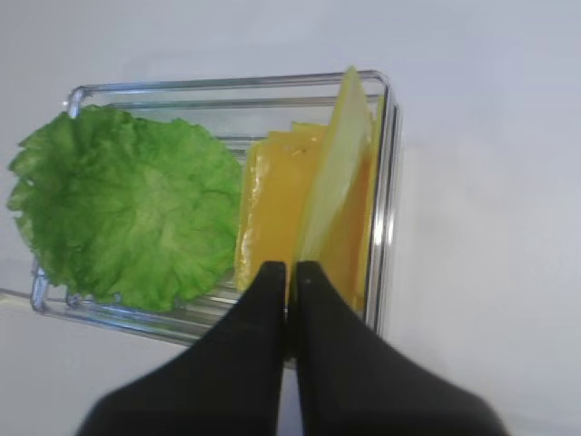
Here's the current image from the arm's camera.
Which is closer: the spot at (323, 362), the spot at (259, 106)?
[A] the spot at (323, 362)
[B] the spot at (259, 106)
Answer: [A] the spot at (323, 362)
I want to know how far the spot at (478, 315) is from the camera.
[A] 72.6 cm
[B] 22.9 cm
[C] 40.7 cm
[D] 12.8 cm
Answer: [B] 22.9 cm
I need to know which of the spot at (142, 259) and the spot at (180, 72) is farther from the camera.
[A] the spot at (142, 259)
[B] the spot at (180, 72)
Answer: [B] the spot at (180, 72)
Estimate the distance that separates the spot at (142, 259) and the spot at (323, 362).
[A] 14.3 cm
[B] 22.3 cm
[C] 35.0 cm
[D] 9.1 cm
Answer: [B] 22.3 cm
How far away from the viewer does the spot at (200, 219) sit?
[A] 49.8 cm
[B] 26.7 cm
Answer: [B] 26.7 cm
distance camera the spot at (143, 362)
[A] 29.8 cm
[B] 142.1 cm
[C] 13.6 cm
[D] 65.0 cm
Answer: [A] 29.8 cm
